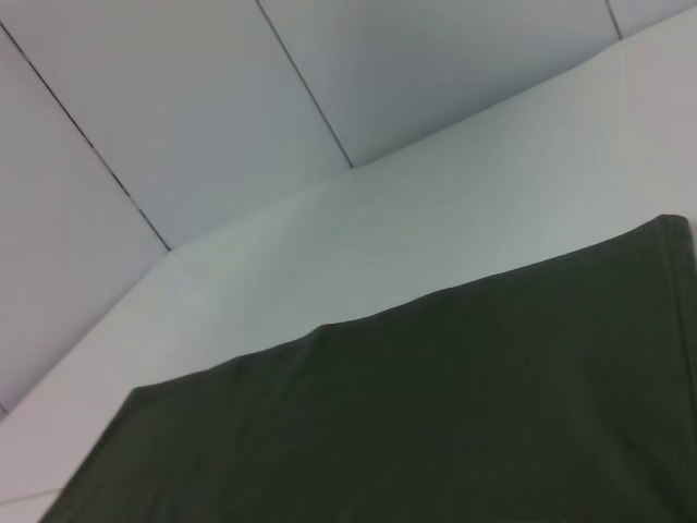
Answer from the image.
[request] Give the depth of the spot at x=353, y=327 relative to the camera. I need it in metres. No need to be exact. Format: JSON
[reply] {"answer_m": 0.56}
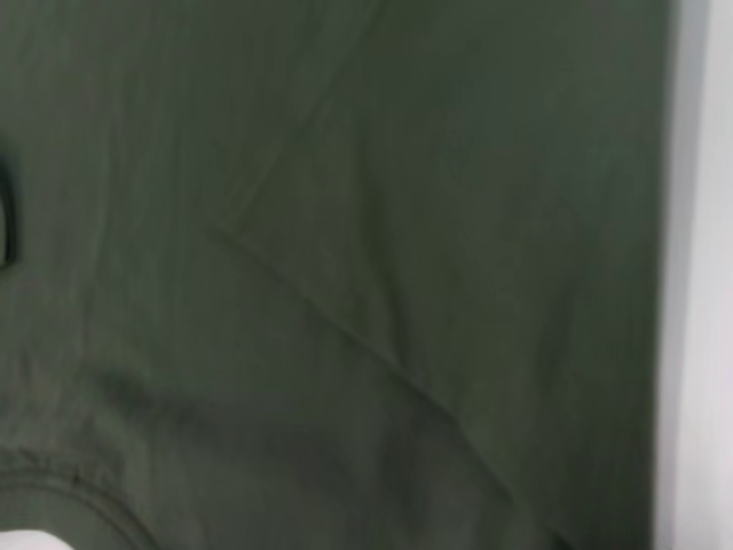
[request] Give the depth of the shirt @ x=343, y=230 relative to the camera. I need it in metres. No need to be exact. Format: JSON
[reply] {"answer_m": 0.26}
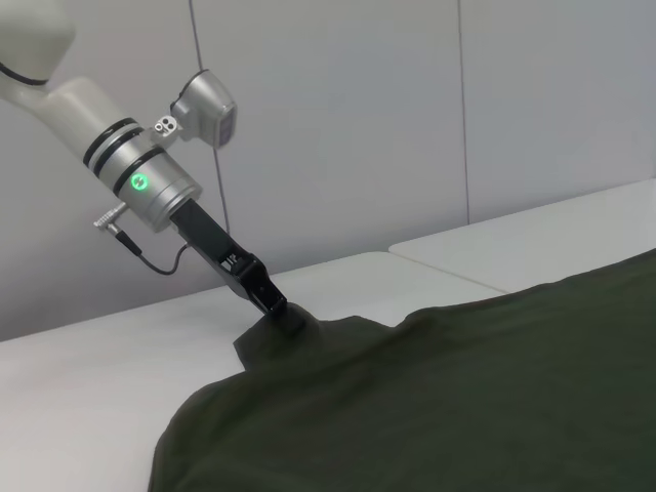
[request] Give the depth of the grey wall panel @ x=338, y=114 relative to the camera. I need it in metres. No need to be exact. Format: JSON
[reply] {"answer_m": 0.90}
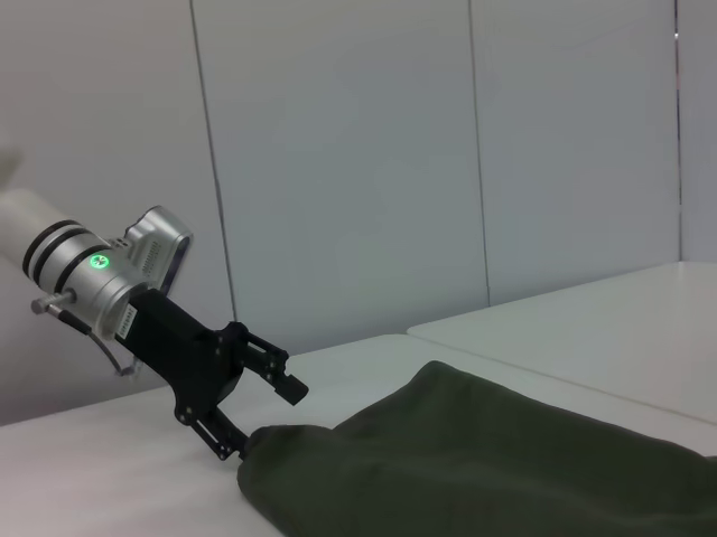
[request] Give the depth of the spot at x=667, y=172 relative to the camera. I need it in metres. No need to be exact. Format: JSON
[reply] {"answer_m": 1.16}
